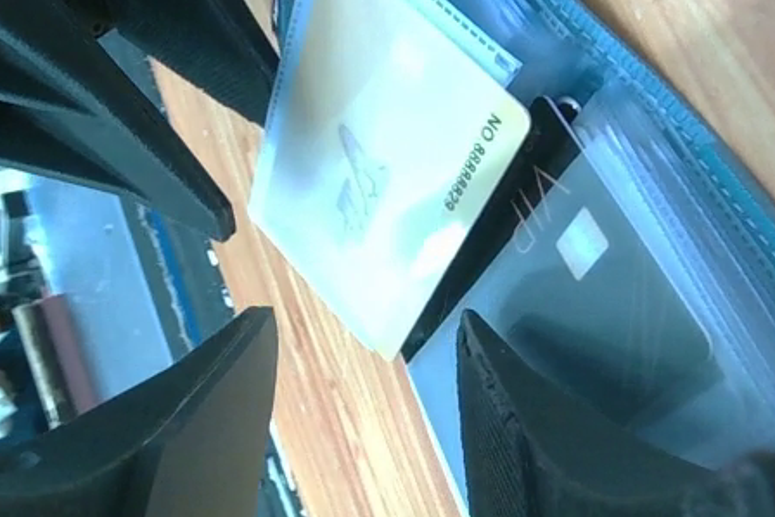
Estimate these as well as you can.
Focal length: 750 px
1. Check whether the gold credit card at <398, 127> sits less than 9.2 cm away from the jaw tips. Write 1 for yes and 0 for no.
1
